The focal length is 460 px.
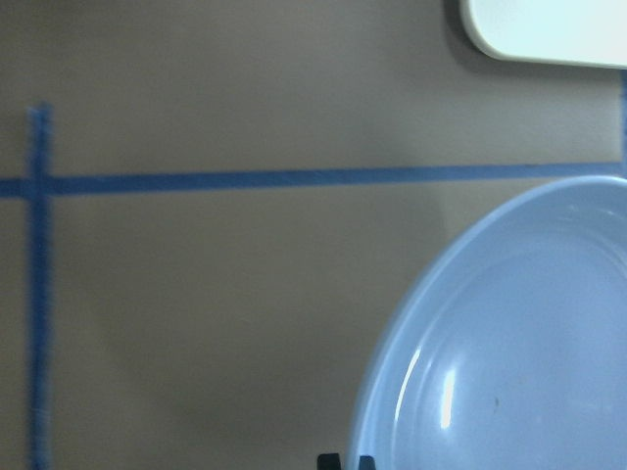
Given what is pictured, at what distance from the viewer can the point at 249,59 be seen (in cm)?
25.6

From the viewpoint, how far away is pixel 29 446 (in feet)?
0.735

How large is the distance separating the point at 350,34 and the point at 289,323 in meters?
0.177

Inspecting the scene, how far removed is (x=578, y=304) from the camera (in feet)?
0.657

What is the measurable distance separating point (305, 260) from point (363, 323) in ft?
0.179

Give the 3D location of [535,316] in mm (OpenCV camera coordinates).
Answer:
(95, 34, 195)

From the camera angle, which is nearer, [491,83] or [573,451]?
[573,451]

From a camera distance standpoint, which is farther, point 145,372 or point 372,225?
point 372,225

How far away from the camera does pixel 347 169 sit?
27.5 cm

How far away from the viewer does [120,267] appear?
0.237 meters

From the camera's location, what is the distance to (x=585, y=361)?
20.1 centimetres

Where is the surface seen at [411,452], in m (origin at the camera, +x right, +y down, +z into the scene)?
(0.038, 0.085, 0.179)

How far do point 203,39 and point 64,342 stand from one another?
0.174m

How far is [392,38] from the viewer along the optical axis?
0.283 m

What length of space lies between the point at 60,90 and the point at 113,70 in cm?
2.7

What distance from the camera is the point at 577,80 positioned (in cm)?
33.2

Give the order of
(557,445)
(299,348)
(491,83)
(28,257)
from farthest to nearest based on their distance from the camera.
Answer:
(491,83) > (299,348) > (28,257) > (557,445)

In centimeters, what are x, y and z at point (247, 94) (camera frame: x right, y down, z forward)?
(-3.7, -8.0, 25.6)

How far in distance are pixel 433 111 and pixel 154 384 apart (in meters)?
0.233

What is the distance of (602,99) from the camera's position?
0.340m

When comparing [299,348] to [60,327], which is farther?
[299,348]

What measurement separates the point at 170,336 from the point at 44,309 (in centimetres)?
6.2

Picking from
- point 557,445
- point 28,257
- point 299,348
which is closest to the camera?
point 557,445
